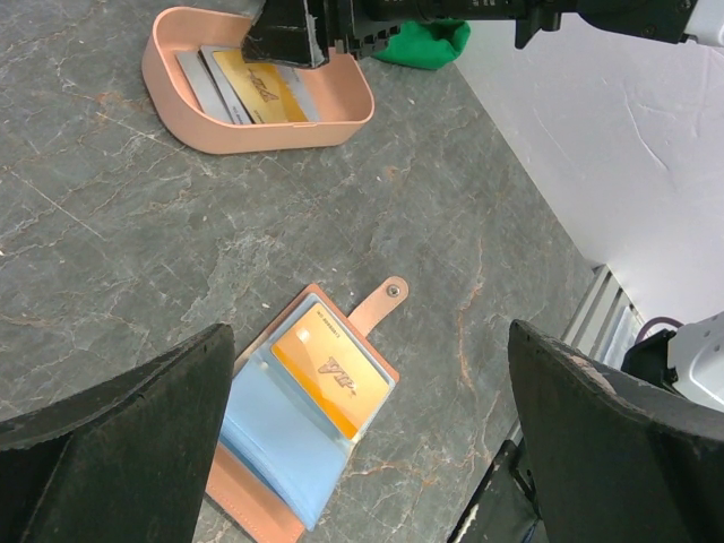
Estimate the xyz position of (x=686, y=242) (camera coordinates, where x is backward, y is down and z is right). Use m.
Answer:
(-0.636, -0.039, 0.433)

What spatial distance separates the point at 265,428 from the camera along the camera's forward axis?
0.29m

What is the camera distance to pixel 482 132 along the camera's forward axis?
2.104 ft

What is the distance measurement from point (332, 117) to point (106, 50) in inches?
7.39

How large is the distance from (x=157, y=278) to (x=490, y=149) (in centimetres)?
46.8

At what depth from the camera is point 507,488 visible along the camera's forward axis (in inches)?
16.62

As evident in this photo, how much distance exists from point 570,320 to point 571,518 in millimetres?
537

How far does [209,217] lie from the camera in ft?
1.15

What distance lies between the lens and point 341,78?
0.46m

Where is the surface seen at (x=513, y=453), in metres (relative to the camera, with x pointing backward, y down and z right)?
(-0.444, 0.167, 0.139)

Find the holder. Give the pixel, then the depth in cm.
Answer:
(263, 498), 28.4 cm

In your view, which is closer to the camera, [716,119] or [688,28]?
[688,28]

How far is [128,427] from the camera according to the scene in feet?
0.28

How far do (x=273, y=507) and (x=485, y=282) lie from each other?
0.32 meters

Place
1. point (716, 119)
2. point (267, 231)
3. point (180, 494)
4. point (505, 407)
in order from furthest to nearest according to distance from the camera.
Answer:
point (716, 119), point (505, 407), point (267, 231), point (180, 494)

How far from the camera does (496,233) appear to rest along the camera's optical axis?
56.6cm

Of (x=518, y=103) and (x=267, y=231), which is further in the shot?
(x=518, y=103)

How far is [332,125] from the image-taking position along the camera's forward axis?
404mm
